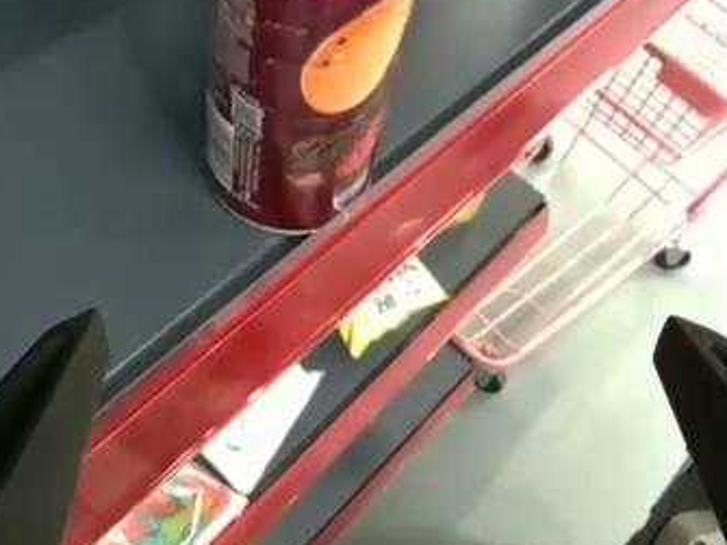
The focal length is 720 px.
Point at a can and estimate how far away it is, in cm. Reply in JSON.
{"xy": [307, 20], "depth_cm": 19.9}
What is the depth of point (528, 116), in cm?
33.9
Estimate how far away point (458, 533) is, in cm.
119.0
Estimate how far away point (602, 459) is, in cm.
129.9
